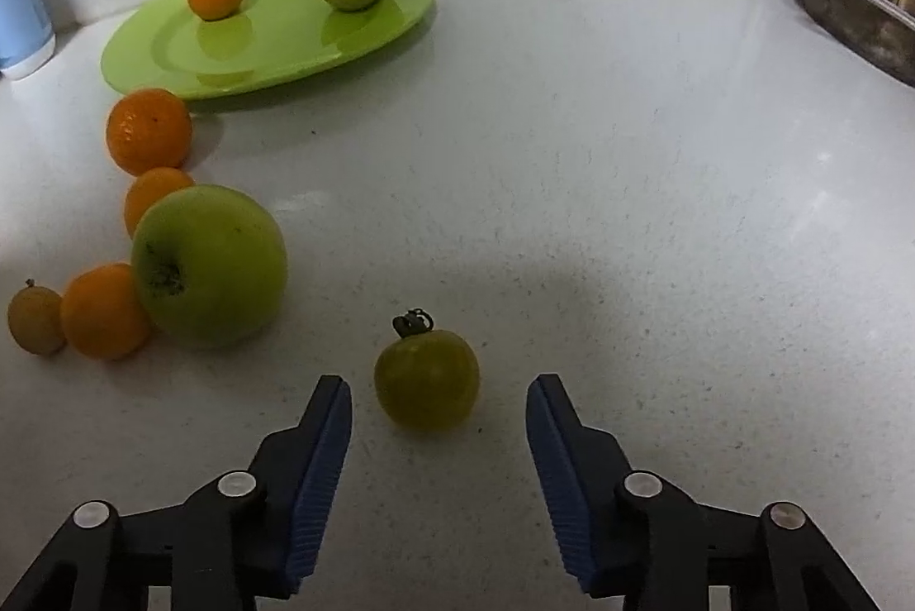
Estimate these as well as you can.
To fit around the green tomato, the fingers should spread 3 cm.
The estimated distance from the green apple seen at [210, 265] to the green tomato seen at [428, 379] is 7 cm.
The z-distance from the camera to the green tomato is 13 cm.
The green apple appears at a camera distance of 13 cm.
